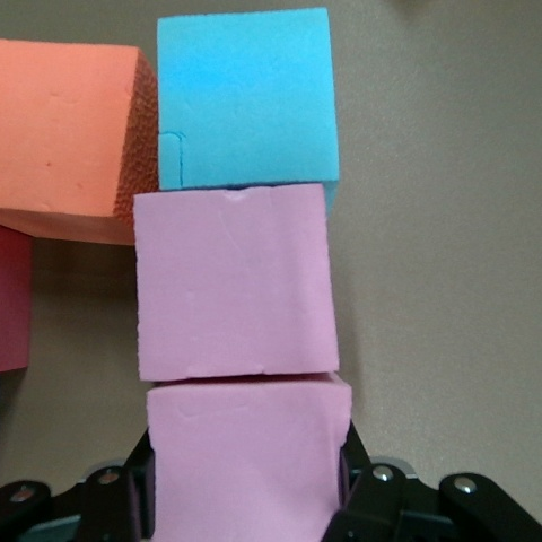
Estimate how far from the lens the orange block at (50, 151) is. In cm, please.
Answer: 14.3cm
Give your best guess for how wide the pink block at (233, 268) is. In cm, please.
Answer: 5.9cm
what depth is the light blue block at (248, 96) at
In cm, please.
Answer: 14.3cm
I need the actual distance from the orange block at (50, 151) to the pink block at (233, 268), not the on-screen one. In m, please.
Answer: 0.073m
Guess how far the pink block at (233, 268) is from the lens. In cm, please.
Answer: 13.6cm
